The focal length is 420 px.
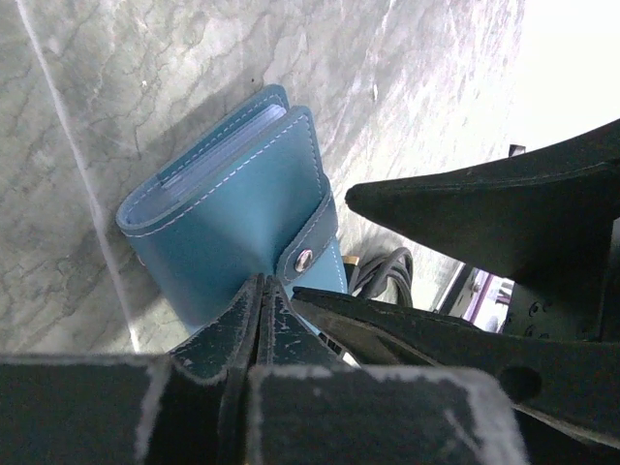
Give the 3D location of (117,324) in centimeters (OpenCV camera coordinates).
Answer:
(-6.1, 2.9, 12.8)

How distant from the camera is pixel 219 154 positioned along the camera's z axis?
130 millimetres

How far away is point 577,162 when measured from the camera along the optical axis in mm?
129

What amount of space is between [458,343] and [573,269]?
0.066 meters

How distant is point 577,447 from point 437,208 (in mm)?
85

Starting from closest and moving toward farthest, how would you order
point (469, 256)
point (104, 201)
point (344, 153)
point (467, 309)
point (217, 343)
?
point (217, 343), point (104, 201), point (469, 256), point (344, 153), point (467, 309)

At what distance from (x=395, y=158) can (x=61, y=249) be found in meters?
0.200

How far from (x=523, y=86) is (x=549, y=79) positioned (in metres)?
0.031

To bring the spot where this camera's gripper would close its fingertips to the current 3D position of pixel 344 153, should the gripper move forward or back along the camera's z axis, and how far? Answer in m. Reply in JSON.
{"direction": "forward", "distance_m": 0.061}

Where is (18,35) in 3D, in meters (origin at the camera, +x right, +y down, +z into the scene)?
(-0.064, -0.043, 0.087)

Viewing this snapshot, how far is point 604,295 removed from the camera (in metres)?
0.128

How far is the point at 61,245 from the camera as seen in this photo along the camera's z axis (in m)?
0.107

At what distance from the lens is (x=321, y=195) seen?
16.2 cm

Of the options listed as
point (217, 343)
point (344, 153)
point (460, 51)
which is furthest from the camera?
point (460, 51)

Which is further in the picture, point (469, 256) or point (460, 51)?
point (460, 51)

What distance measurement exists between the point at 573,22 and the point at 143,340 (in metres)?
0.477

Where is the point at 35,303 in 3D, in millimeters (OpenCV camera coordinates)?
(-73, 19, 105)

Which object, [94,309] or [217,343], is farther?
[94,309]

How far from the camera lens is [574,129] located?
517mm

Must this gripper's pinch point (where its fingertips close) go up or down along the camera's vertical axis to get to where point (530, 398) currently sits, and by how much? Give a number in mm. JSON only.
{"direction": "down", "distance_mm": 18}

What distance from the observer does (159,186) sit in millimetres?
123

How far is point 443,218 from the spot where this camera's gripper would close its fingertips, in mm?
72

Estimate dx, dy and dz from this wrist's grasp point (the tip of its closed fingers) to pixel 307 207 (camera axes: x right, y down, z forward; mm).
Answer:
(15, -28, 8)

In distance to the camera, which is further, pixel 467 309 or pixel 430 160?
pixel 467 309

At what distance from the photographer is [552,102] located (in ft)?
1.630

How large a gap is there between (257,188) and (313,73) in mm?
68

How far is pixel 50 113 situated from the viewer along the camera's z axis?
9.6 cm
